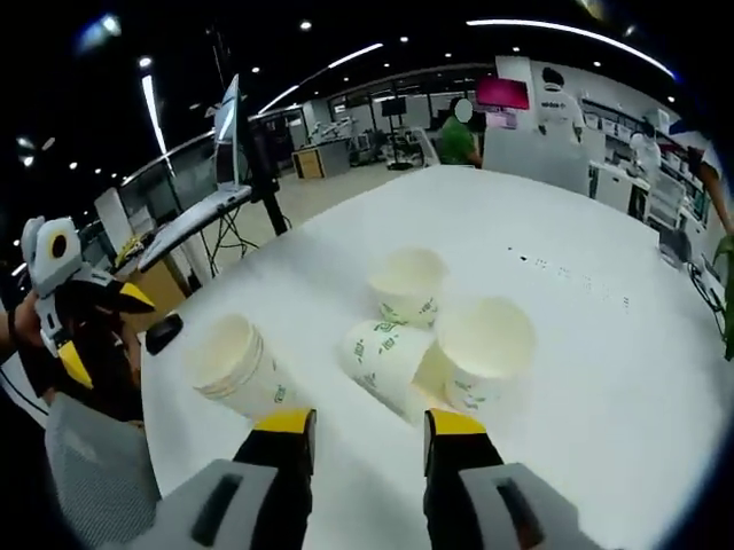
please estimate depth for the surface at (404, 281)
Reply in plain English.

The surface at (404, 281) sits about 0.213 metres away.

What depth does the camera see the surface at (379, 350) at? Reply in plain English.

About 0.182 metres from the camera.

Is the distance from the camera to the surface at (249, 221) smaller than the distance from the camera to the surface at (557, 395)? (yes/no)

No

